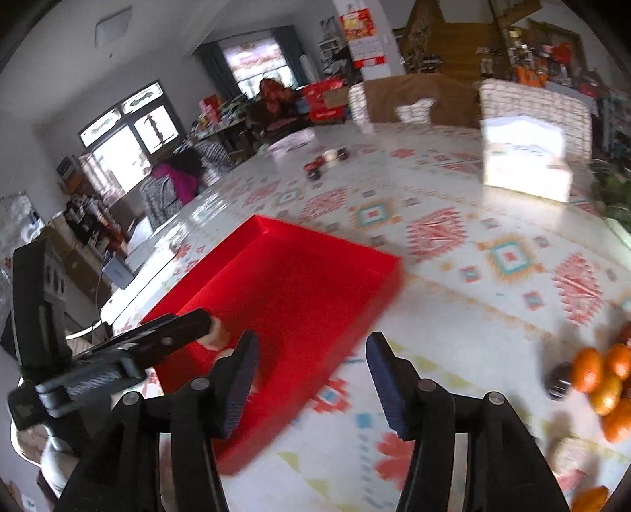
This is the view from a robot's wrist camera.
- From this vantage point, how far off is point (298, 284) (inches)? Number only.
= 10.4
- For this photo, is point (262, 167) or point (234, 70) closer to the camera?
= point (262, 167)
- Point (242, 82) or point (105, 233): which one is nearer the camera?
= point (105, 233)
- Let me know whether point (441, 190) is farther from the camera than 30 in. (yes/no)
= no
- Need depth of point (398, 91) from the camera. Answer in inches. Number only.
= 27.3
